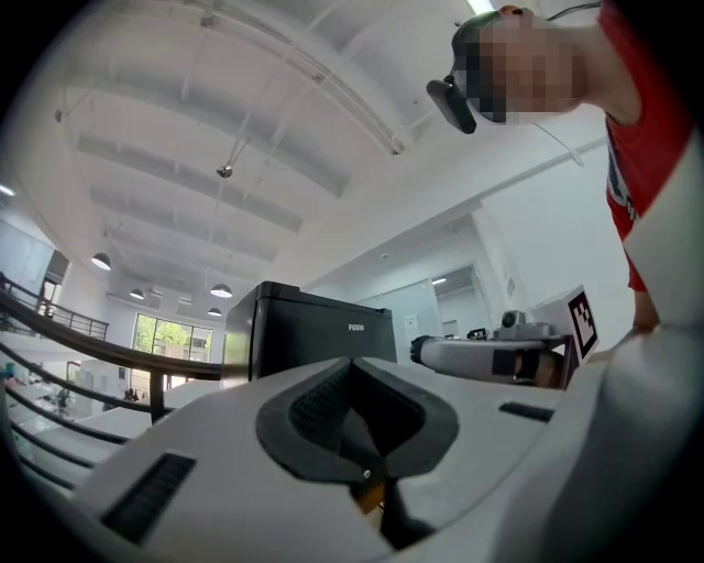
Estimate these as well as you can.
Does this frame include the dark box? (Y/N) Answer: Y
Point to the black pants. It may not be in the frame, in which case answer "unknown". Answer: unknown
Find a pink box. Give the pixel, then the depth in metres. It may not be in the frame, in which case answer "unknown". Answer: unknown
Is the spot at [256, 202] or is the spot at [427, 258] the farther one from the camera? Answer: spot at [427, 258]
